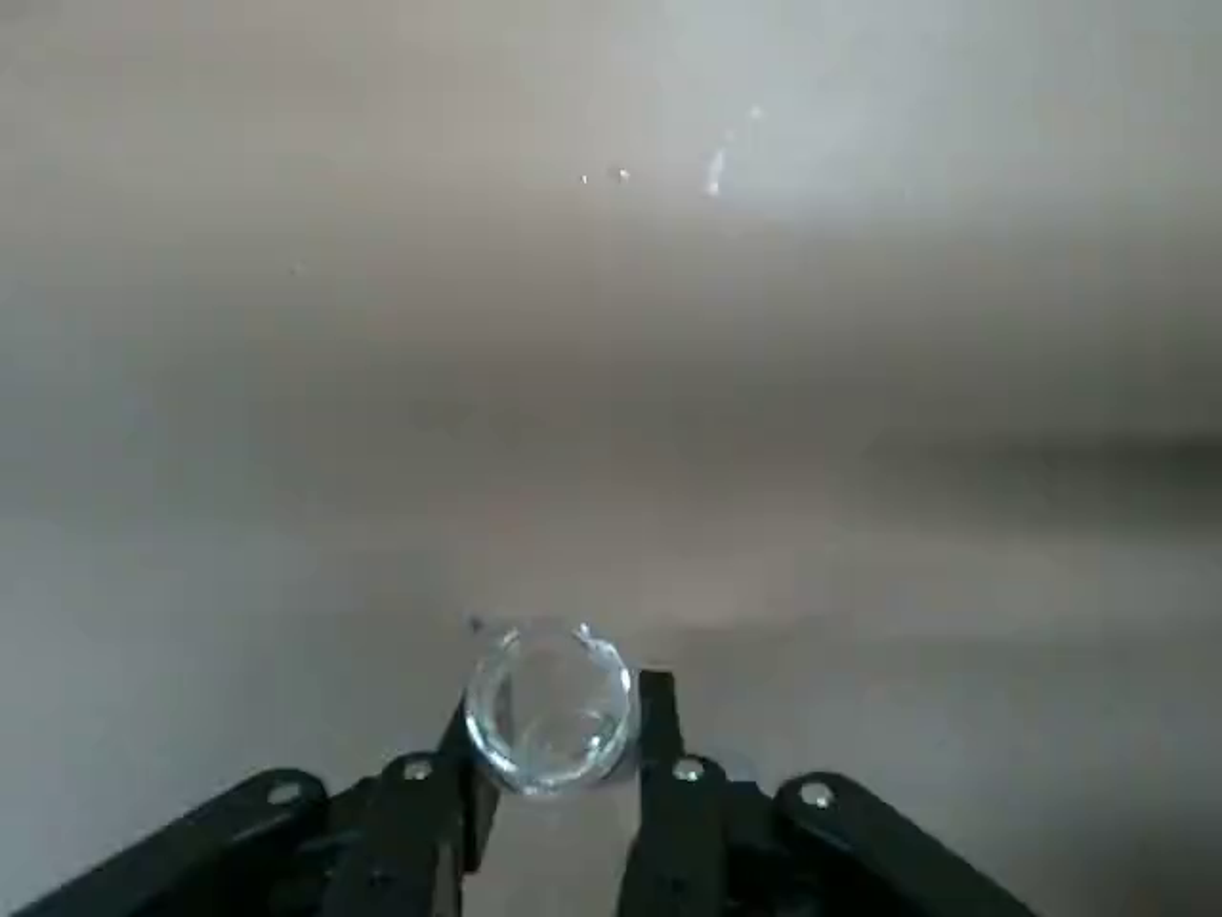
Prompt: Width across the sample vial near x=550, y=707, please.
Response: 1.2 inches.

